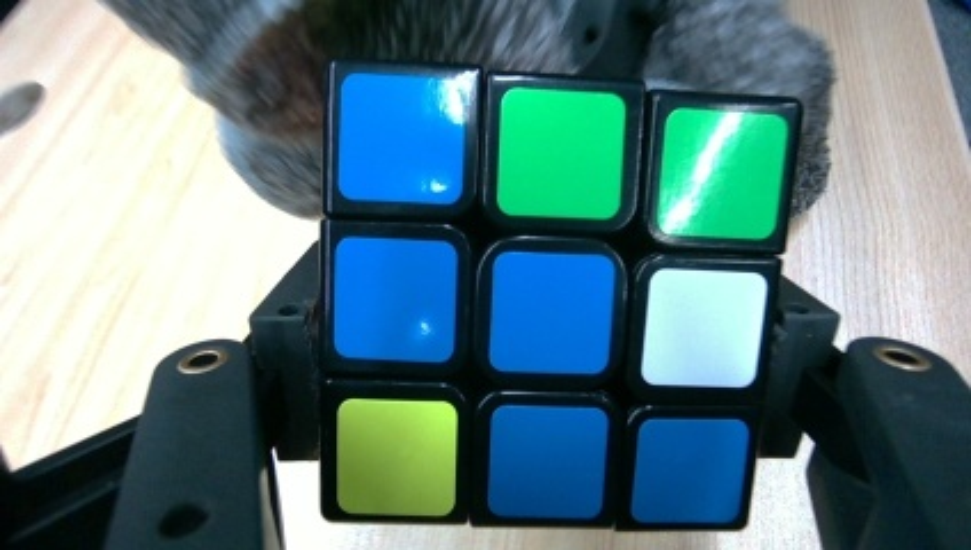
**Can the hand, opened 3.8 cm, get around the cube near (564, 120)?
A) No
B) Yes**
B

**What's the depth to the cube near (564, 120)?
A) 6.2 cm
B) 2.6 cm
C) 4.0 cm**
A

